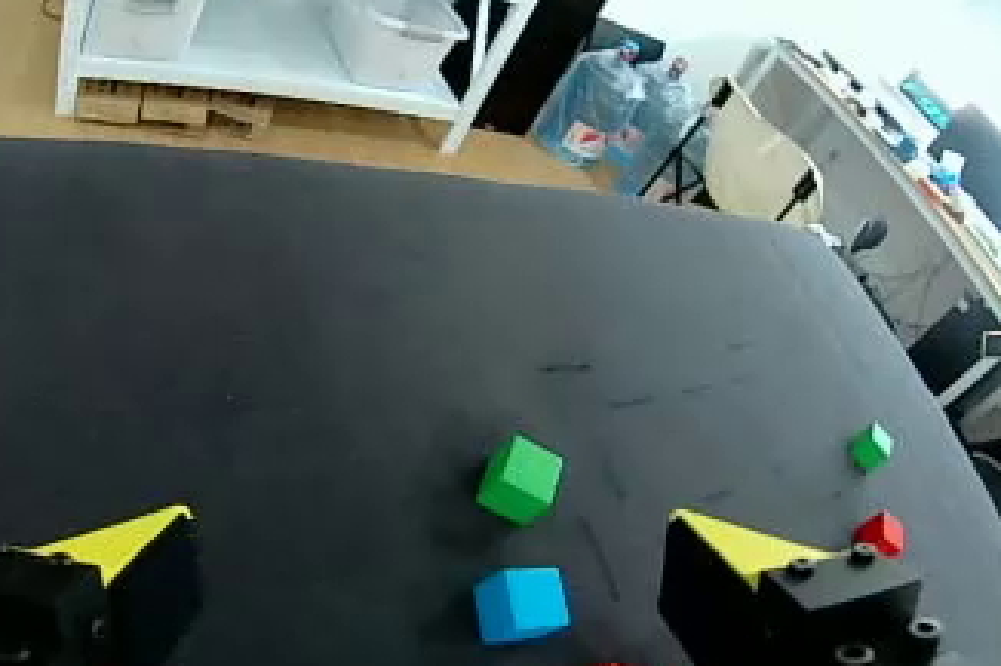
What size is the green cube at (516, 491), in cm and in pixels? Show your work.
Real size ≈ 4.1 cm
Endpoints: (504, 516), (540, 445)
Size in the image = √((540 − 504)² + (516 − 445)²) = 80 px
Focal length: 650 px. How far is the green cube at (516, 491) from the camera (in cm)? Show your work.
Depth = focal length × real size / size in the image = 650 × 4.1 / 80 = 33.3 cm
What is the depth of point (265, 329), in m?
0.34
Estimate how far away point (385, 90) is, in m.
1.72
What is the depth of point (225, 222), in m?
0.38
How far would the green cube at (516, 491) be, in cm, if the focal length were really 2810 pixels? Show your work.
Depth = focal length × real size / size in the image = 2810 × 4.1 / 80 = 144.0 cm
